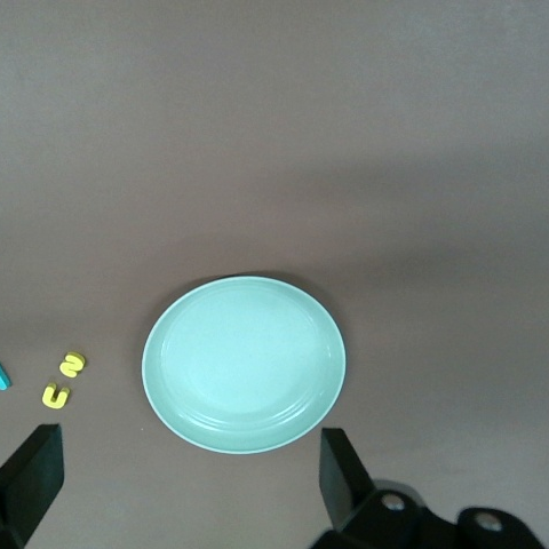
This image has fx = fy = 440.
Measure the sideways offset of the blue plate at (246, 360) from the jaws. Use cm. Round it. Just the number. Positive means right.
+4
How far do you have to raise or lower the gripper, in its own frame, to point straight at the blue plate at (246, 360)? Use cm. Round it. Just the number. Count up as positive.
-6
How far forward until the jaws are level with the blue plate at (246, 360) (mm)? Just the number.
280
